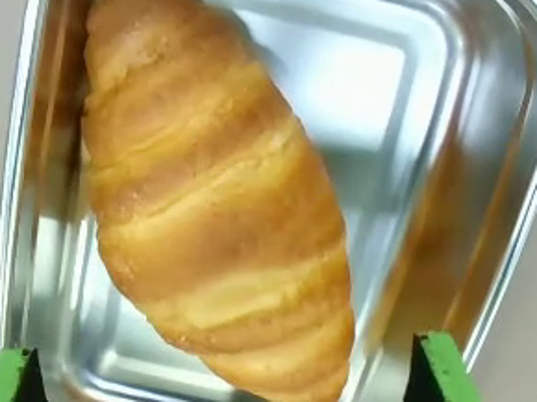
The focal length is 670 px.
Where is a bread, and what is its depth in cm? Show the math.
Location: (221, 236)
Opposite edges: (91, 206), (326, 176)
Size in the image = sqrt((326 - 91)^2 + (206 - 176)^2) = 237 px
Real size: about 6.3 cm
Depth = focal length * real size / size in the image = 670 * 6.3 / 237 = 17.8 cm
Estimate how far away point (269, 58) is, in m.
0.195
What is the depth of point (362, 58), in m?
0.192
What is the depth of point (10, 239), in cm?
16.1
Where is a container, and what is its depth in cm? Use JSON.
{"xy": [423, 73], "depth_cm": 19.2}
